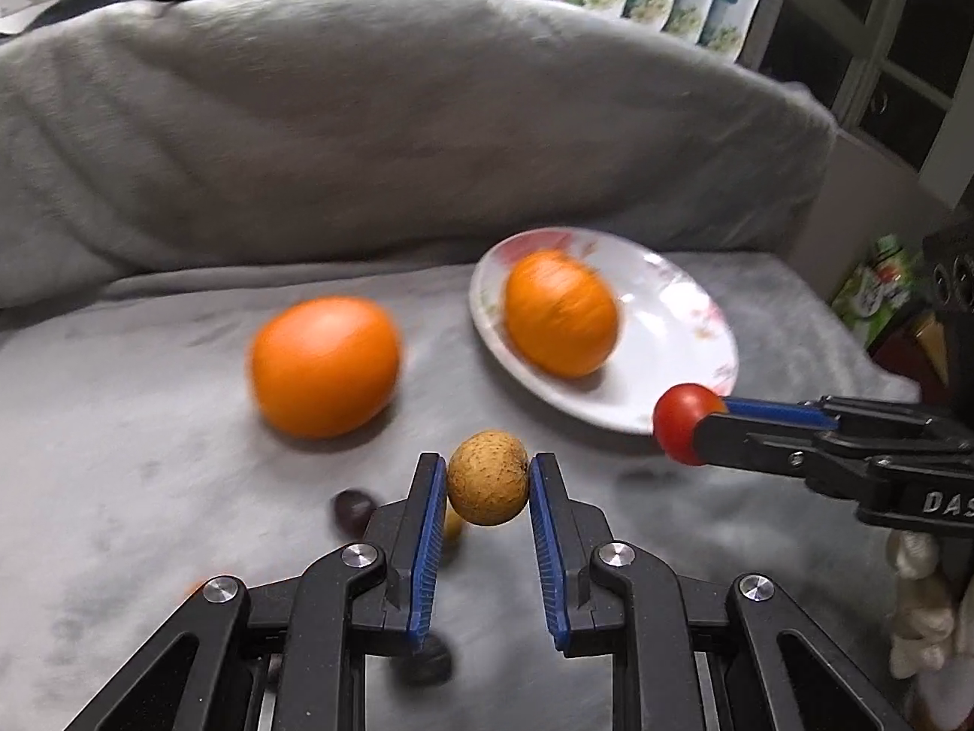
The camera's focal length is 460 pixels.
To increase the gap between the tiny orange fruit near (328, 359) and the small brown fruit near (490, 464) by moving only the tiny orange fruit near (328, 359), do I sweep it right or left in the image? Left.
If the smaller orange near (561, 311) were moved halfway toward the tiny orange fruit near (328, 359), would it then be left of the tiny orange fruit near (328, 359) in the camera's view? No.
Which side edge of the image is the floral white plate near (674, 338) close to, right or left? Right.
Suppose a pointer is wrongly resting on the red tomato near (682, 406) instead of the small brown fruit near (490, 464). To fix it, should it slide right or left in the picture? Left.
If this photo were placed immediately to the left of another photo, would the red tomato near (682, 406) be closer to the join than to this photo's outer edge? Yes.
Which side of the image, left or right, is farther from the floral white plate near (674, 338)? Left.
